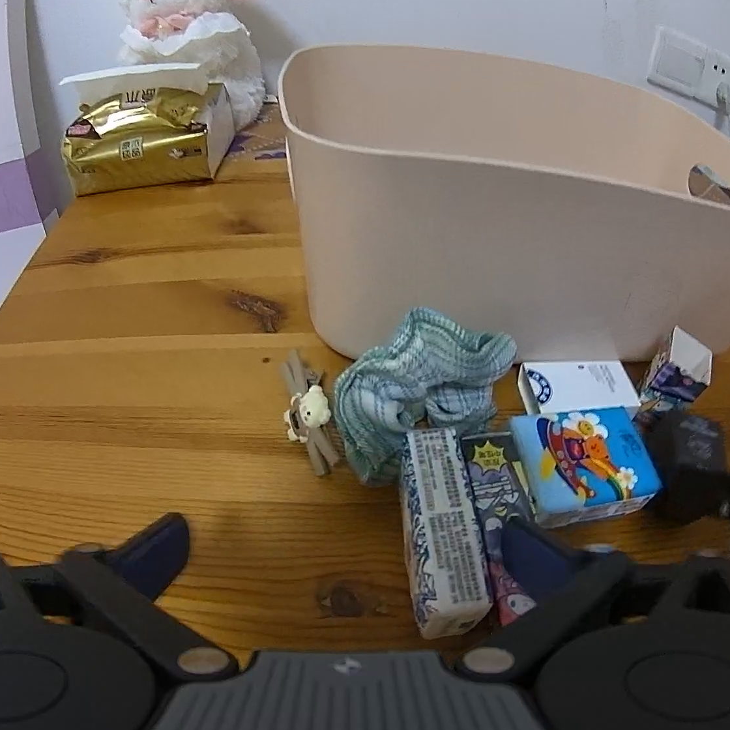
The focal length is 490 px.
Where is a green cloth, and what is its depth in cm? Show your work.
Location: (422, 387)
Edge pixels: (339, 434), (507, 335)
Span in the image = √((507 − 339)² + (434 − 335)²) = 195 px
Real span ≈ 7.1 cm
Distance = focal length × real span / span in the image = 490 × 7.1 / 195 = 17.8 cm
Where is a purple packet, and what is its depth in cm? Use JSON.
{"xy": [496, 498], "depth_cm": 17.3}
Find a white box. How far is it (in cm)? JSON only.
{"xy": [577, 384], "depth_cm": 21.9}
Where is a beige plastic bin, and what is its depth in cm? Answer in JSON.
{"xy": [529, 251], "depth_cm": 17.0}
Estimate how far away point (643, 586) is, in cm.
8.0
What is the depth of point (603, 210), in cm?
15.1
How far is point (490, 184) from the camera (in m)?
0.146
